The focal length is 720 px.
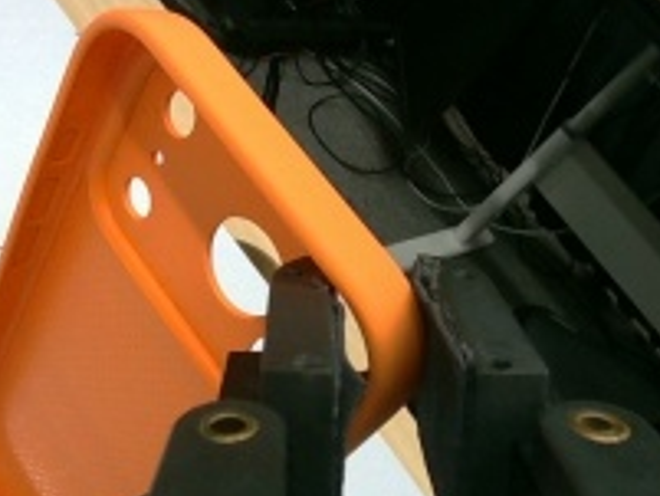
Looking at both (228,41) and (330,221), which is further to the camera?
(228,41)

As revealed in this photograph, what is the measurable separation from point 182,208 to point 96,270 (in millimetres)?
29

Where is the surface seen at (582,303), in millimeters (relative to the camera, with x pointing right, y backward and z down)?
(661, -1878, 147)

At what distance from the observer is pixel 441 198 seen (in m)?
1.84

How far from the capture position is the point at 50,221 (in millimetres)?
136

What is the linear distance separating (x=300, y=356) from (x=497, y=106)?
181.0 centimetres

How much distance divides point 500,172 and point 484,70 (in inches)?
15.11

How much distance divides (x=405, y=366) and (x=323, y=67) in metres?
1.91

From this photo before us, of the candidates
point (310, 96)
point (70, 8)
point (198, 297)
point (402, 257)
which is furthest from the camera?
point (310, 96)

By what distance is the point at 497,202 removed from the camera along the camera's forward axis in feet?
5.32

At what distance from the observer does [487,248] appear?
5.890 feet

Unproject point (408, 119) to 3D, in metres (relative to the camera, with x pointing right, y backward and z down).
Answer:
(0.197, -1.810, -0.320)

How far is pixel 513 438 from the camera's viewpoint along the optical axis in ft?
0.24

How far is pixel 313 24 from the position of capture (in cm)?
181.1

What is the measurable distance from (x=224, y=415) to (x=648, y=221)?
5.060 feet

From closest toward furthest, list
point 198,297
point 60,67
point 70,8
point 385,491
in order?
point 198,297, point 385,491, point 60,67, point 70,8

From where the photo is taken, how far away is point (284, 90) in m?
1.75

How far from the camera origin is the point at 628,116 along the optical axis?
161.0 cm

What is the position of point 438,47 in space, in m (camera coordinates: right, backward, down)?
(0.265, -1.778, -0.491)

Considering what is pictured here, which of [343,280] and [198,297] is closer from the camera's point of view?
[343,280]

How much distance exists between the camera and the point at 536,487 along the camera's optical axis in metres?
0.07

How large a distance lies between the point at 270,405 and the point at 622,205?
153.8cm

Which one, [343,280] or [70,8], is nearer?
[343,280]
